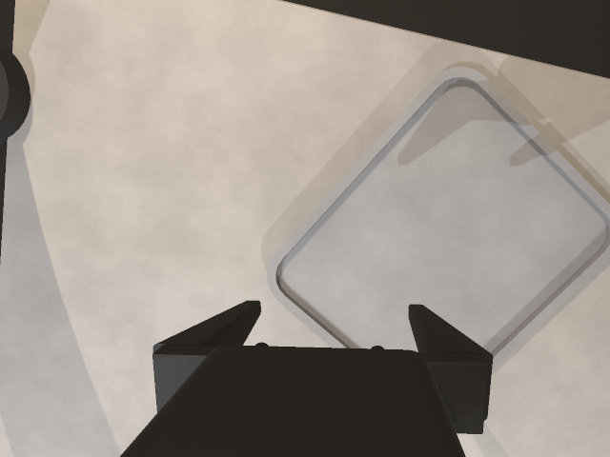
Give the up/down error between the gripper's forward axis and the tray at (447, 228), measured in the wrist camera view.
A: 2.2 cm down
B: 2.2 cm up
B

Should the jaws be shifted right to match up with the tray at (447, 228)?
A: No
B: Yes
B

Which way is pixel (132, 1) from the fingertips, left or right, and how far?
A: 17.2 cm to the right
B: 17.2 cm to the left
B

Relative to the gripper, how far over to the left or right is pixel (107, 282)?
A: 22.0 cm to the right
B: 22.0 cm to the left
B

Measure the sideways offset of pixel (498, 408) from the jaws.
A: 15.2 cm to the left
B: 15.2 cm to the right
B

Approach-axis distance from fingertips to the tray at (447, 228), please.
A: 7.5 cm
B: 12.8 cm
B

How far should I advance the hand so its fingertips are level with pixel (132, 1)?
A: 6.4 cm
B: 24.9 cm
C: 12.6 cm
C

